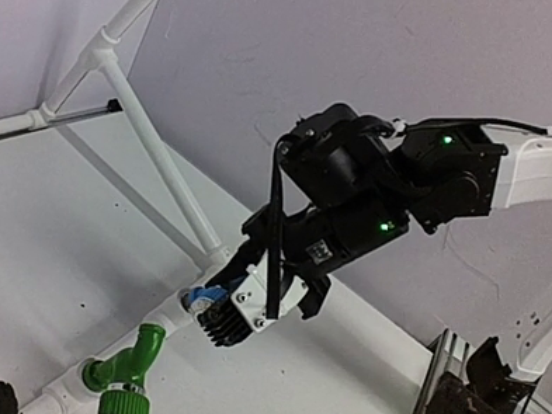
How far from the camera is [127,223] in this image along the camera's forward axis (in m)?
0.636

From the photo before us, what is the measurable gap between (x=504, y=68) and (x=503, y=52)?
2.1 cm

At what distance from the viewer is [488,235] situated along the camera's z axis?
2.226ft

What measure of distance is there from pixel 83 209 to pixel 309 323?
0.349m

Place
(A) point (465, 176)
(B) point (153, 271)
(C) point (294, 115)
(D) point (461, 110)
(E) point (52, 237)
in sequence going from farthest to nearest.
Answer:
(C) point (294, 115), (D) point (461, 110), (B) point (153, 271), (E) point (52, 237), (A) point (465, 176)

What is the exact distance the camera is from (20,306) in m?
0.450

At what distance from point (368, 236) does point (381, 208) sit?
2.6 cm

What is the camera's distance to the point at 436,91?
648 millimetres

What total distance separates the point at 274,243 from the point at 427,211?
129mm

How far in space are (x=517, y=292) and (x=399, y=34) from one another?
0.432 meters

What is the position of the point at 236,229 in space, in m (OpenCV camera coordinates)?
(-0.061, 0.035, 0.747)

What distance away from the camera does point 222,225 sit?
737 millimetres

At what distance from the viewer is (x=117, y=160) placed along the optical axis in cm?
73.2

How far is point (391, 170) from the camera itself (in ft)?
1.189

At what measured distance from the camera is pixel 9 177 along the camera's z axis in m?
0.583

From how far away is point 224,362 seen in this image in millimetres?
533

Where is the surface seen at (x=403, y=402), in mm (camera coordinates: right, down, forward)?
(181, 271, 616)

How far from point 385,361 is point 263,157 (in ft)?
1.266

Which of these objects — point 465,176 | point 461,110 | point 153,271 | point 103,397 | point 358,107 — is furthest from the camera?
point 358,107

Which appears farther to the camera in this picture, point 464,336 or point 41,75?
point 464,336

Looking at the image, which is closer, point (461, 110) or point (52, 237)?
point (52, 237)

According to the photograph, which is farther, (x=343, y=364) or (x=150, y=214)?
(x=150, y=214)

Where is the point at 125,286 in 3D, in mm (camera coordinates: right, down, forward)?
(-178, 98, 549)
